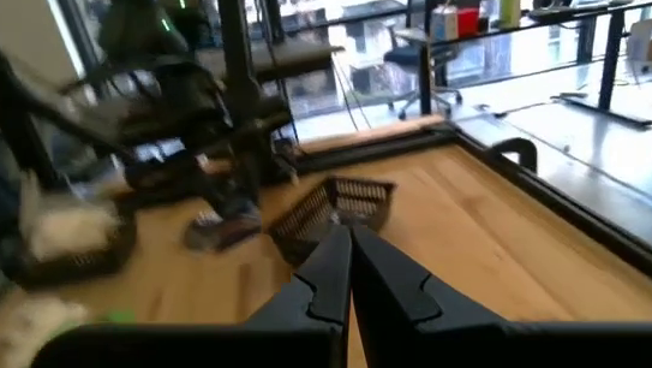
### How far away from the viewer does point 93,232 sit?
53.3 centimetres

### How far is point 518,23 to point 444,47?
41.3 centimetres

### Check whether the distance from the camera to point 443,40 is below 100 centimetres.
No

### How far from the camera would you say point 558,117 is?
289.3 centimetres

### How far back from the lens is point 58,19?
280.6 centimetres

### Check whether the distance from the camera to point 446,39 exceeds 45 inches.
Yes

